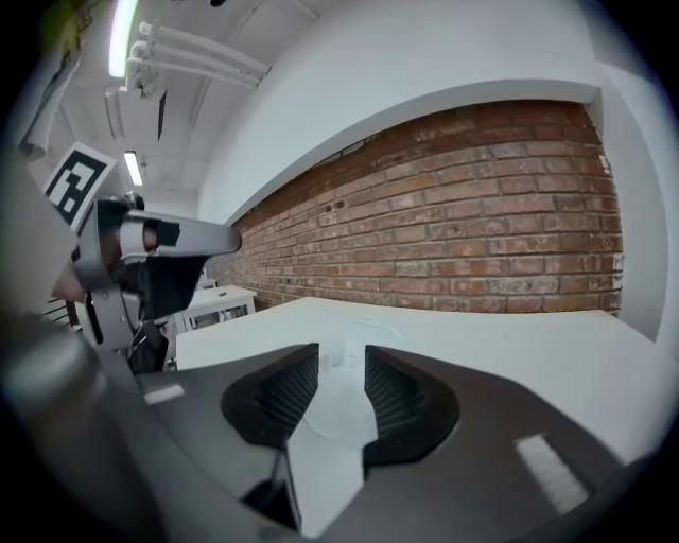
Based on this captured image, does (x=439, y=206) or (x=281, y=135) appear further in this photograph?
(x=281, y=135)

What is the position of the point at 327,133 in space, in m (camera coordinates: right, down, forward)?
(-0.054, -0.500, 0.484)

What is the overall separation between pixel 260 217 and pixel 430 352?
127.6 cm

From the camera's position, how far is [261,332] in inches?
16.49

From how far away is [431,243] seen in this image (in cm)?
45.8

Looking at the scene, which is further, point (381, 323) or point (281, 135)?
point (281, 135)

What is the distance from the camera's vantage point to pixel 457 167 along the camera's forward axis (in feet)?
1.222

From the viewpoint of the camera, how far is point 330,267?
721 mm

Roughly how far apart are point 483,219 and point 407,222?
23.0cm

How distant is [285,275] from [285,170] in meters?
0.588

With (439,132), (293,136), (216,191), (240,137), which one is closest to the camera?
(439,132)

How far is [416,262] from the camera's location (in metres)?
0.493

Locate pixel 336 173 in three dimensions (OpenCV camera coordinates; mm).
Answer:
(-22, -420, 643)

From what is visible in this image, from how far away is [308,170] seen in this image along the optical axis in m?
0.746

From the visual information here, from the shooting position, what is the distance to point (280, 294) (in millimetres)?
1025

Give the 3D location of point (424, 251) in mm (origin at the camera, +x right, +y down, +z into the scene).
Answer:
(263, -54, 473)

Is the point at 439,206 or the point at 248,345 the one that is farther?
the point at 439,206

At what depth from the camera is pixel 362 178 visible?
57.3cm

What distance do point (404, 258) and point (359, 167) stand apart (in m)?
0.401

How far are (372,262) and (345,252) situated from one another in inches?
5.17

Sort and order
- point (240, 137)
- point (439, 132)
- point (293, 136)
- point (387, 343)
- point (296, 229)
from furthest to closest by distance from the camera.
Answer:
point (240, 137)
point (296, 229)
point (293, 136)
point (439, 132)
point (387, 343)

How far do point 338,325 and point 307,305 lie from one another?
24.1cm

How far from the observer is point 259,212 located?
110.8cm
